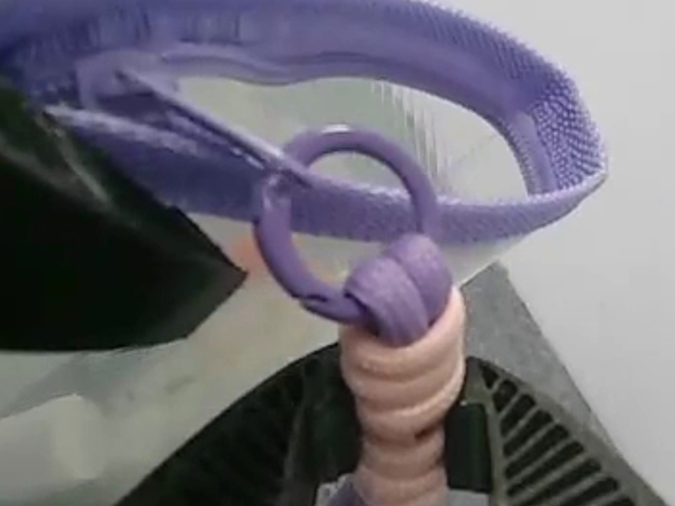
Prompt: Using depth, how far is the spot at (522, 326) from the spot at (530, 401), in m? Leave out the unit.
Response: 0.349

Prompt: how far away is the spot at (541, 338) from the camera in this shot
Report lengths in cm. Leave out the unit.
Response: 46.2

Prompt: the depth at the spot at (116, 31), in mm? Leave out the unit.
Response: 114

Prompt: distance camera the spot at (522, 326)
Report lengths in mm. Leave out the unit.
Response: 455

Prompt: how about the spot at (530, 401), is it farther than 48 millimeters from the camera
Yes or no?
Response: yes

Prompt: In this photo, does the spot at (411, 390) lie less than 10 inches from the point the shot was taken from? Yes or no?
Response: yes

